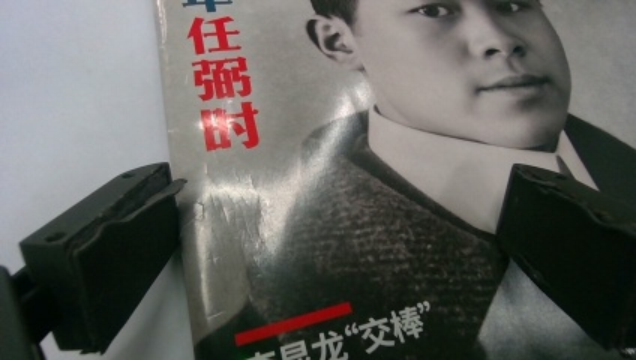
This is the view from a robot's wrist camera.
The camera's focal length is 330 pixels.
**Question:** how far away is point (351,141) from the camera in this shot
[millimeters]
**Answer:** approximately 107 millimeters

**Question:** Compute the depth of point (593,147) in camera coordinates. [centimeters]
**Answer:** approximately 11.2 centimeters

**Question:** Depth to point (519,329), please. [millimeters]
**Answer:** approximately 86 millimeters

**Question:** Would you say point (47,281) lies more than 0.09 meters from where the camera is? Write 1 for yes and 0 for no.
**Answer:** 0

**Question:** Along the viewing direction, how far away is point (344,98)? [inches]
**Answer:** approximately 4.5 inches

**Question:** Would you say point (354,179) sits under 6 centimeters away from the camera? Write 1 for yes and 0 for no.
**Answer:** 0

